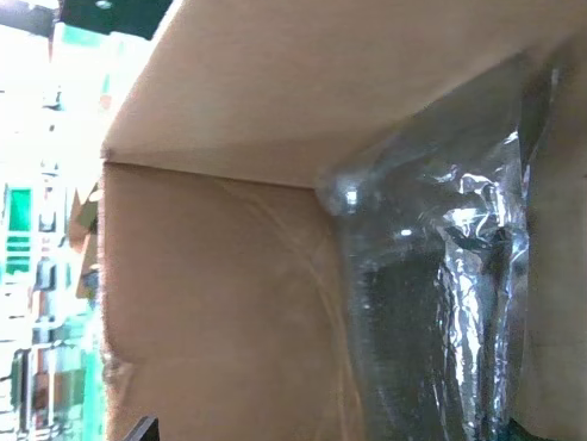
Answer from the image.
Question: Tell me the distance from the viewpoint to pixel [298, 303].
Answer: Estimated at 11.1 in.

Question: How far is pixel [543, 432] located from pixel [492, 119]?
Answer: My estimate is 5.5 in.

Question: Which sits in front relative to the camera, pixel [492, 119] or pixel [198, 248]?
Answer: Looks like pixel [492, 119].

